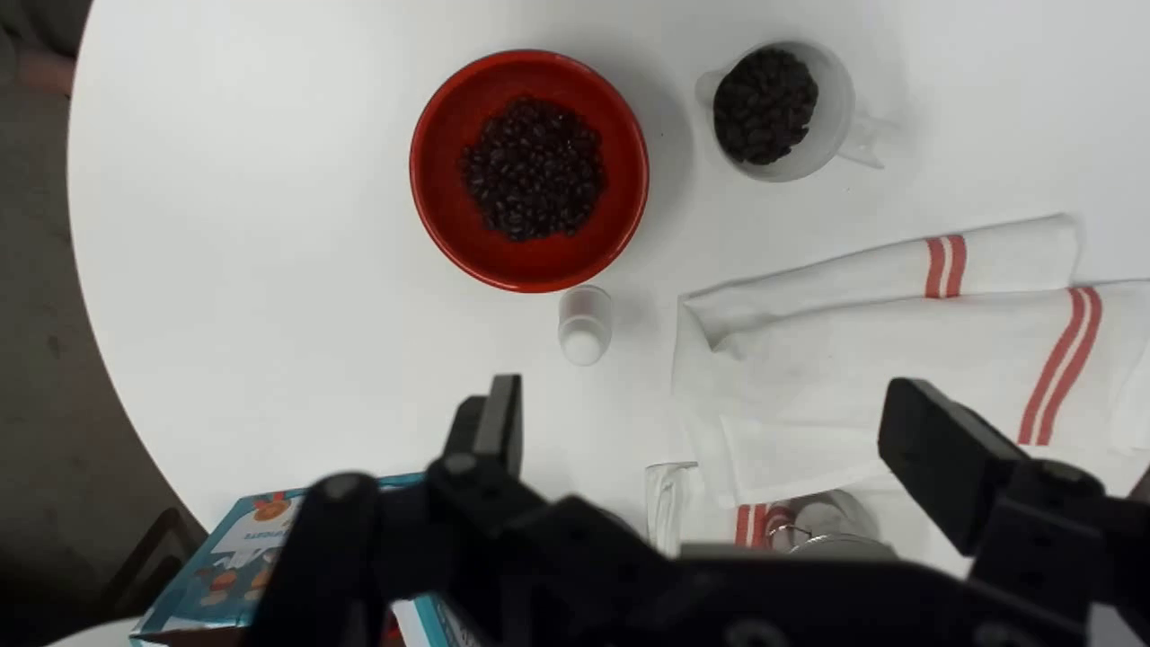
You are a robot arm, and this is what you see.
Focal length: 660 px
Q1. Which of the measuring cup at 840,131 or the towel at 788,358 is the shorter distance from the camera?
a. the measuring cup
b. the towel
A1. a

